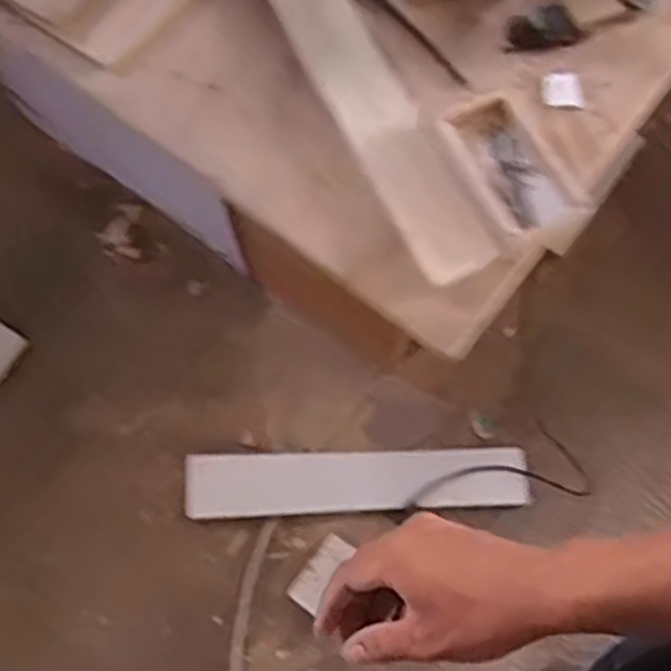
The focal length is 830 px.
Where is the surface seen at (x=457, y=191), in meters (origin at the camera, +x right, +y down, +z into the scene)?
(0.109, -0.128, 0.737)

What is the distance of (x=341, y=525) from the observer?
4.473ft

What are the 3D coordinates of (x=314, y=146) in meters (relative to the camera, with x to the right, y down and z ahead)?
(-0.020, -0.176, 0.774)

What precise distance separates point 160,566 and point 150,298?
47.0 cm

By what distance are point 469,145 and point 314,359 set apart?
2.582ft

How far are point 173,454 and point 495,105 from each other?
2.860 feet

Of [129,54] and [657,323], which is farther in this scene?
[657,323]

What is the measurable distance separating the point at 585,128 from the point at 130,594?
959mm

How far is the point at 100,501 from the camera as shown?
1.342 meters

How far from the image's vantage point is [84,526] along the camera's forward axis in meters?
1.325

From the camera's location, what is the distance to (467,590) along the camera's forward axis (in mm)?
465

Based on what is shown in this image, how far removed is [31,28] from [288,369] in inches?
31.60

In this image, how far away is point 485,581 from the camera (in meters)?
0.465

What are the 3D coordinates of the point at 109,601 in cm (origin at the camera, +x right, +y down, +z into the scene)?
(-34.6, 40.8, 128.1)

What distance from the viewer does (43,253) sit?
1497 mm

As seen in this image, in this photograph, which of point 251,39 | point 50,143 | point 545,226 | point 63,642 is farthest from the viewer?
point 50,143

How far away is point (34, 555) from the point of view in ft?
4.320

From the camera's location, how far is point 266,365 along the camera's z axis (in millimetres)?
1481

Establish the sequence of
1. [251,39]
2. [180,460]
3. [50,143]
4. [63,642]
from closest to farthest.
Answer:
[251,39], [63,642], [180,460], [50,143]

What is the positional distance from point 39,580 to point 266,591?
352mm

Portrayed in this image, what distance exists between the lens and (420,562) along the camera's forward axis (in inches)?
18.92

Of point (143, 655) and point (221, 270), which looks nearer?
point (143, 655)
